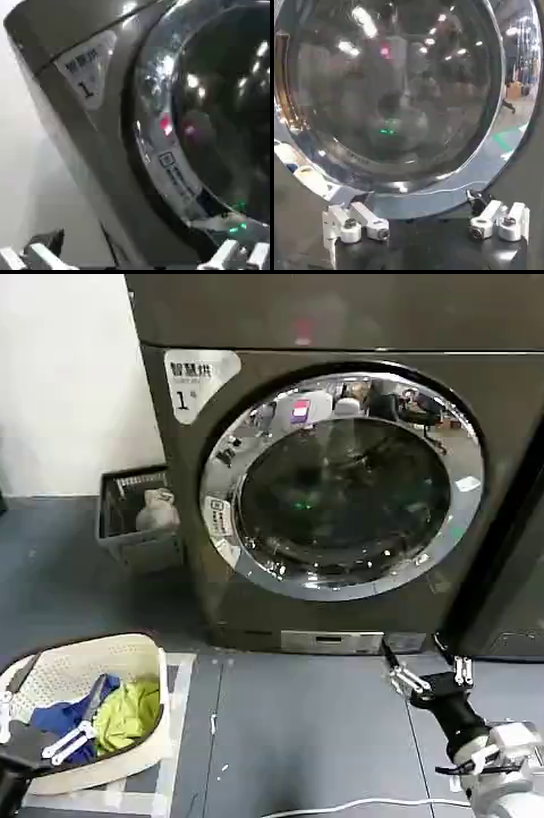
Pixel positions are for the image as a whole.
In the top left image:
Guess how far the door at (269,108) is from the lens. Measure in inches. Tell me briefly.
The camera sees the door at (269,108) at a depth of 26.8 inches.

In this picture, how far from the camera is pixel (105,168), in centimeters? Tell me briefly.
Pixel (105,168) has a depth from the camera of 61.5 centimeters.

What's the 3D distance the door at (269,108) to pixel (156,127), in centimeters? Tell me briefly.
Straight-line distance, the door at (269,108) to pixel (156,127): 24.3 centimeters.

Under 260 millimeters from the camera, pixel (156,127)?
no

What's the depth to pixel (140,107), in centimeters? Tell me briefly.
Pixel (140,107) has a depth from the camera of 62.2 centimeters.

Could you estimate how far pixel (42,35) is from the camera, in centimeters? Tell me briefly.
Along the camera's viewing axis, pixel (42,35) is 65.2 centimeters out.

